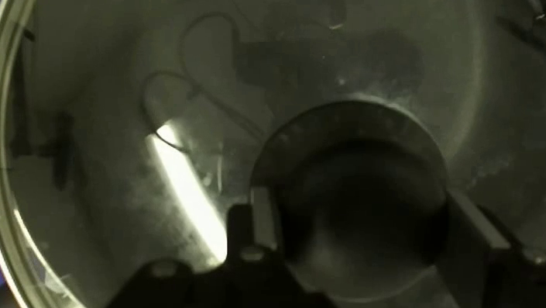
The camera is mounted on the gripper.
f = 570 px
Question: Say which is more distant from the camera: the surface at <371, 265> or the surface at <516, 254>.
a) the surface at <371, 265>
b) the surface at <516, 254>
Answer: a) the surface at <371, 265>

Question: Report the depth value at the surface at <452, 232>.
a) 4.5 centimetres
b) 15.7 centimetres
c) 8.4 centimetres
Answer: b) 15.7 centimetres

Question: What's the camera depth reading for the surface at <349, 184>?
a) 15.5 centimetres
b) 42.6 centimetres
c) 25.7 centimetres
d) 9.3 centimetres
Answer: a) 15.5 centimetres

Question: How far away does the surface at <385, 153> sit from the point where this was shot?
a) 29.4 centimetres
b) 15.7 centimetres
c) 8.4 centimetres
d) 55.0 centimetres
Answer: b) 15.7 centimetres

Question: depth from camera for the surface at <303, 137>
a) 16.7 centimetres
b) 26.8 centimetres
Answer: a) 16.7 centimetres

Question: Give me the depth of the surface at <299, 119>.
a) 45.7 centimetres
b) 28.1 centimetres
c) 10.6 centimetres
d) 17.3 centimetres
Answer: d) 17.3 centimetres

